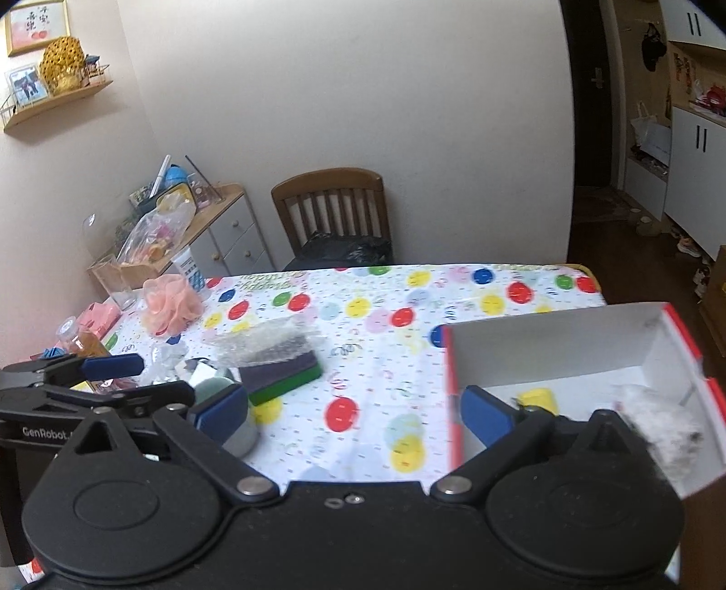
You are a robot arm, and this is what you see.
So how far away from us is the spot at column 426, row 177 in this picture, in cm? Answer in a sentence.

The camera's distance to the spot at column 426, row 177 comes out to 115.3 cm.

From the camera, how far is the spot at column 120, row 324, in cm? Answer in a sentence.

In camera coordinates, the spot at column 120, row 324 has a depth of 70.9 cm.

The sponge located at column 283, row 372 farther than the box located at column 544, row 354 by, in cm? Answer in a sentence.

How much farther the sponge located at column 283, row 372 is than the box located at column 544, row 354 from the camera: 9.9 cm.

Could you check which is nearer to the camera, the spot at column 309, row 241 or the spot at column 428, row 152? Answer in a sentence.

Of the spot at column 309, row 241 and the spot at column 428, row 152, nearest the camera position is the spot at column 428, row 152.

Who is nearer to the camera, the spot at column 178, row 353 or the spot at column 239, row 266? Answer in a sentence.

In this photo, of the spot at column 178, row 353 and the spot at column 239, row 266, the one closer to the camera is the spot at column 178, row 353.

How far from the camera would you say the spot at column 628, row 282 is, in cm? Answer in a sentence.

Seen from the camera, the spot at column 628, row 282 lies at a depth of 144.9 cm.

